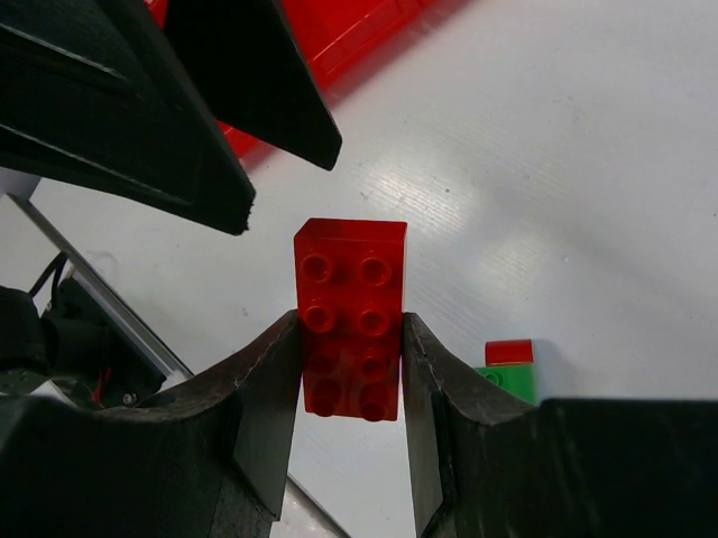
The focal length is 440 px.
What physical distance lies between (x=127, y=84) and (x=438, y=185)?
0.308m

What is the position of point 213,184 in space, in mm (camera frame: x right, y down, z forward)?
(-34, -18, 98)

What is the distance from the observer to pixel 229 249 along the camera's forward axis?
1.473 feet

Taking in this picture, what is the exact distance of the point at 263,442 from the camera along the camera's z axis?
0.091m

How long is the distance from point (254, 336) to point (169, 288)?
0.403 ft

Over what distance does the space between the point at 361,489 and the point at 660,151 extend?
34.6 centimetres

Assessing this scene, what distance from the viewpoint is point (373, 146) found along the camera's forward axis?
0.407 metres

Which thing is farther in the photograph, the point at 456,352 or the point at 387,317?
the point at 456,352

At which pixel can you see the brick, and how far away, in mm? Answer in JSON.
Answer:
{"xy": [350, 303], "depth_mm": 130}

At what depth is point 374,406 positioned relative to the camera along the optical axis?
0.456ft

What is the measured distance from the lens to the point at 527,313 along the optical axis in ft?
1.093

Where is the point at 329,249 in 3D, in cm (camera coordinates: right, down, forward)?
(-1.1, -0.5, 12.6)

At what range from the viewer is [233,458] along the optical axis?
0.071 m

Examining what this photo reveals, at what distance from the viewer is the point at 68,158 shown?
9.9 centimetres

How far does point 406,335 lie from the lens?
12.0cm

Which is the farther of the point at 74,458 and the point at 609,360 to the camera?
the point at 609,360

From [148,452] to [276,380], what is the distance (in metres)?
0.055

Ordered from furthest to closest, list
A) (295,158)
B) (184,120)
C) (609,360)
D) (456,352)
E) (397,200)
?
(295,158) > (397,200) > (456,352) > (609,360) > (184,120)
